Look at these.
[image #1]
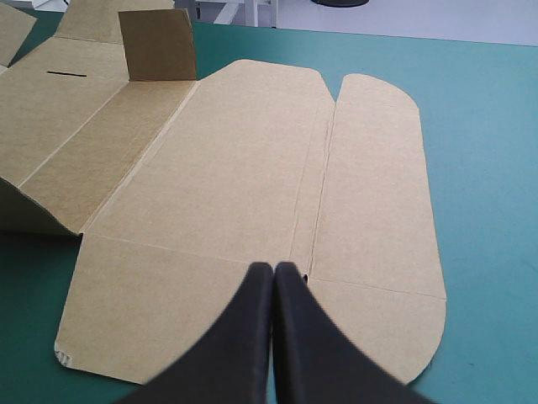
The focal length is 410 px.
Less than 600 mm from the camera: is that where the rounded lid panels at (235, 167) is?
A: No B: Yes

B

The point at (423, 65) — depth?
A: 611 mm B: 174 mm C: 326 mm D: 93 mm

A

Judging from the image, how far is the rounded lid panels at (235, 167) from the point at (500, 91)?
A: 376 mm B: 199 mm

A

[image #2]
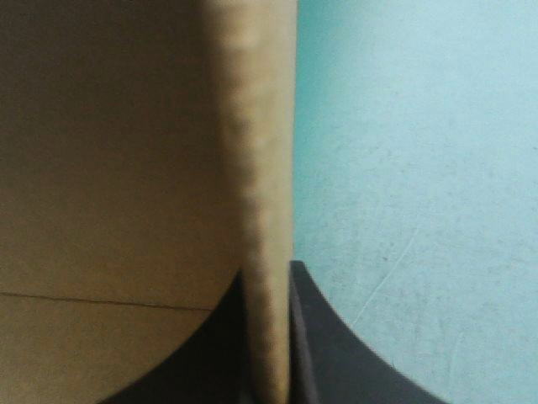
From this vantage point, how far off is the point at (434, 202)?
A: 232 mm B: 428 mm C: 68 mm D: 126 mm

A

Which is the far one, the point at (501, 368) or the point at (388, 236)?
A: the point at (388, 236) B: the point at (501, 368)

A

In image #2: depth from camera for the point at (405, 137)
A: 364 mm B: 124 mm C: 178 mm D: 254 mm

D

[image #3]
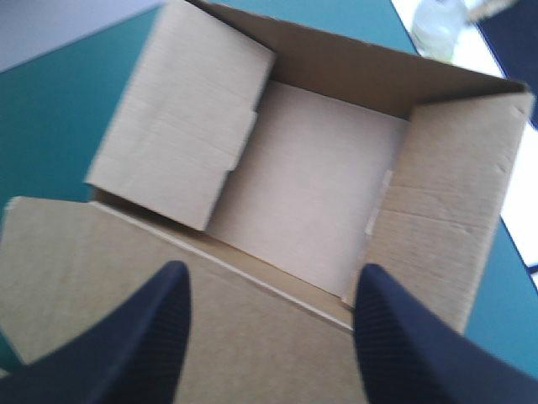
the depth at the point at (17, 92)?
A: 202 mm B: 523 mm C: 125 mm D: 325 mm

B

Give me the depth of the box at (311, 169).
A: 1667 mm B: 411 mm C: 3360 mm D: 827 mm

B

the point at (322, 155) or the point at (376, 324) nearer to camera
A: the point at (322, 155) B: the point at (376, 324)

B

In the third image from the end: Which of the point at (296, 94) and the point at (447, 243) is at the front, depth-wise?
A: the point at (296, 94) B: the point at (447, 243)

B

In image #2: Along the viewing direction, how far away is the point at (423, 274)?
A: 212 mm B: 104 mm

A

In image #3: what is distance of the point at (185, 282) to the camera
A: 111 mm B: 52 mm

A

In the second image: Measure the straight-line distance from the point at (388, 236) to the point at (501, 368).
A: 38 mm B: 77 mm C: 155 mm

B

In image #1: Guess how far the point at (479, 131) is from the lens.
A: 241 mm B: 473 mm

B

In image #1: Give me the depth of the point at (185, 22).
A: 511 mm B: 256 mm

A

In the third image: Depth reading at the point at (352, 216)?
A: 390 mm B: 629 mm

A

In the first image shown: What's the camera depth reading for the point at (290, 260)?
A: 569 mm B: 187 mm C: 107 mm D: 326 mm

D

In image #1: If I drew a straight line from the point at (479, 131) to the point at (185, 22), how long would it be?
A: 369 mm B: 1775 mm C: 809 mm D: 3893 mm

A

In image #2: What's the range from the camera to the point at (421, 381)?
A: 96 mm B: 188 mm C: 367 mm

B

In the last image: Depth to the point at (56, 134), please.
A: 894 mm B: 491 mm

B

